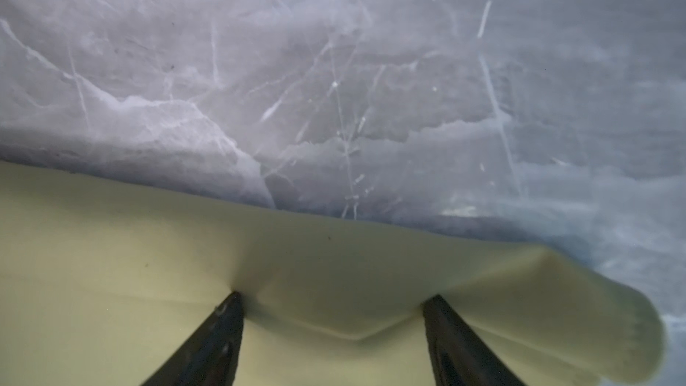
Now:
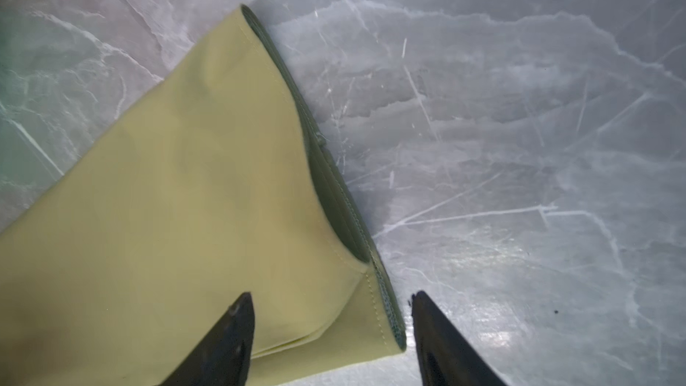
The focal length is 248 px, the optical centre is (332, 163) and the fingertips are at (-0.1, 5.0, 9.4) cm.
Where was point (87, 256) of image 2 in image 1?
out of view
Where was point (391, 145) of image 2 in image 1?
[438, 195]
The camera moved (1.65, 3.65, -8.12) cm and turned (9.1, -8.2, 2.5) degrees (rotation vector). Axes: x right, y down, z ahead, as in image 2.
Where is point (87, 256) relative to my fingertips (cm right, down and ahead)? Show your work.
Match in image 1: out of view, so can't triangulate
Depth ≈ 22.5 cm
Right of the camera ≈ -22.3 cm
Down from the camera ≈ 7.9 cm
Offset = (right, down, depth) - fingertips = (-22.3, 7.9, 22.5) - (-0.1, 5.0, 9.4) = (-22.2, 2.9, 13.1) cm
Would the fingertips close on that exact spot? no
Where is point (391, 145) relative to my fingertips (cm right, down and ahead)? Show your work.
Match in image 1: (438, 195)
Lens distortion: small
Corrected for the turn = (438, 195) rotated by (-9.1, 8.2, -2.5) degrees = (490, 234)
Shift in x = 490 - 391 = 99 px
Pixels from centre = 490 - 332 = 158 px
Depth = (focal length × move right - pixels from centre × move ahead) / shift = (248 × 1.65 - 158 × (-8.12)) / 99 = (409.2 - (-1282.96)) / 99 = 1692.16 / 99 = 17.1 cm
Right of the camera = (x - centre x) × depth / focal length = (391 - 332) × 17.1 / 248 = 4.1 cm
Down from the camera = (y - centre y) × depth / focal length = (145 - 163) × 17.1 / 248 = -1.2 cm
Offset = (right, down, depth) - fingertips = (4.1, -1.2, 17.1) - (-0.1, 5.0, 9.4) = (4.2, -6.2, 7.7) cm
Would the fingertips close on that exact spot? no
